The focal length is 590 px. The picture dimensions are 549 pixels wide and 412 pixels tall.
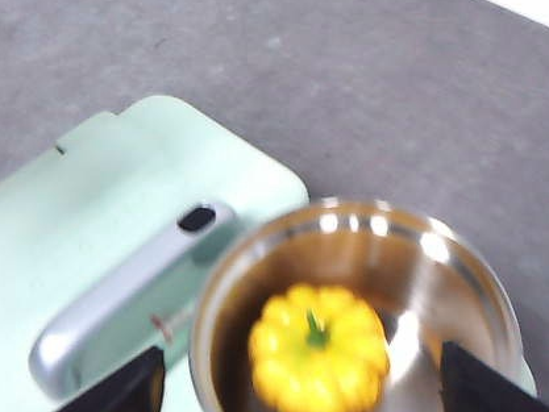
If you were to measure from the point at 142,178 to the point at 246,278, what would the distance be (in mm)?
130

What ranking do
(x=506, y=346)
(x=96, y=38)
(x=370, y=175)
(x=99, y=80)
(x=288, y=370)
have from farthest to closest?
(x=96, y=38), (x=99, y=80), (x=370, y=175), (x=288, y=370), (x=506, y=346)

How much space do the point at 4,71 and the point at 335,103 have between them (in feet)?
1.109

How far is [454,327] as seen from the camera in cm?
30.0

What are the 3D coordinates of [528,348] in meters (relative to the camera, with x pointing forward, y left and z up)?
(0.417, -0.182, -0.102)

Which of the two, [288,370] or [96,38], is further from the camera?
[96,38]

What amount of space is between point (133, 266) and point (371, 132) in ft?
0.985

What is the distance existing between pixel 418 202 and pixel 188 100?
0.244 meters

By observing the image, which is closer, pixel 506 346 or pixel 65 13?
pixel 506 346

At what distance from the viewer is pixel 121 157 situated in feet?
1.394

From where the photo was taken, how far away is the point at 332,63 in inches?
24.14

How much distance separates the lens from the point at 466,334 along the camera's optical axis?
0.944ft

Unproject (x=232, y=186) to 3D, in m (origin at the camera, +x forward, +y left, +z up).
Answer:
(0.402, 0.028, 0.013)

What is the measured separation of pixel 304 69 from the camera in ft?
1.999

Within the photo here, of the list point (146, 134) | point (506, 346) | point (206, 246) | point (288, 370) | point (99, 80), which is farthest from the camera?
point (99, 80)

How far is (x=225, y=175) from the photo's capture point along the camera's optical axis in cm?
40.8

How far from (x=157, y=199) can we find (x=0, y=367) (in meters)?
0.136

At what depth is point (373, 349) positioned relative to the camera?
31.4 cm

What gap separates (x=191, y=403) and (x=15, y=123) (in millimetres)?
358

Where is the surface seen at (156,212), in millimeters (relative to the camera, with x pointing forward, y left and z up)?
(393, 78, -4)

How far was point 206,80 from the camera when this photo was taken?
1.981 feet

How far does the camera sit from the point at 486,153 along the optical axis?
1.740 ft

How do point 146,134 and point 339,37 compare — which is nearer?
point 146,134
